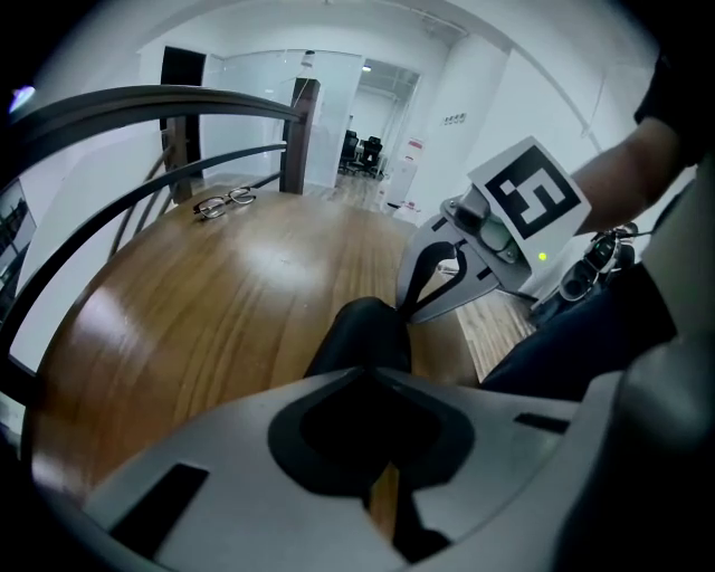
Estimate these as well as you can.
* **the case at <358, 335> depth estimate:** 5 inches
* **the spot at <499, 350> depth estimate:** 47 inches
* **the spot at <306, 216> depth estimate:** 13 inches
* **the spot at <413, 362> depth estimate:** 7 inches
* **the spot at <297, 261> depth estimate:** 9 inches
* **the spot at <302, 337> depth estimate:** 6 inches
